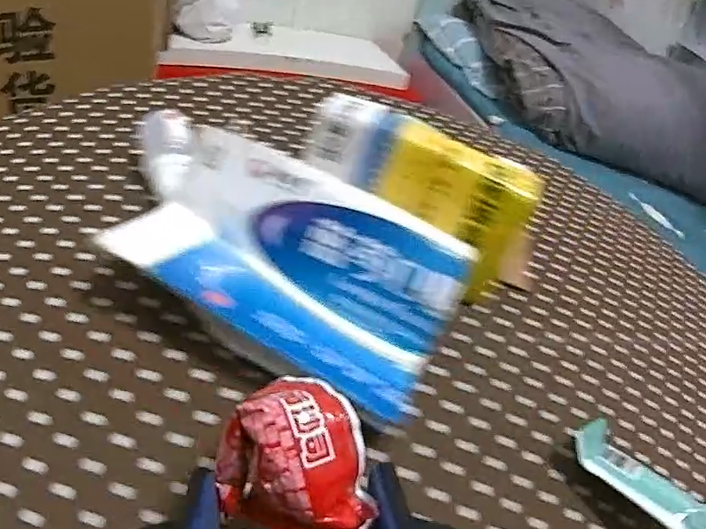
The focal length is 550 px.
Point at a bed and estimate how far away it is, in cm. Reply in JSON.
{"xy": [597, 89], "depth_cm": 105.1}
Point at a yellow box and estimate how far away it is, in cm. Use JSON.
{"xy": [455, 187], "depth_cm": 20.4}
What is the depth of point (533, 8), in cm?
121.6
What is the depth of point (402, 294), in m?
0.184
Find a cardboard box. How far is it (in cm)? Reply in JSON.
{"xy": [37, 9], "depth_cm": 70.3}
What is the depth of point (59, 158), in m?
0.242
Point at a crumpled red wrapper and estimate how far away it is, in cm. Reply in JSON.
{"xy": [297, 462], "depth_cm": 10.8}
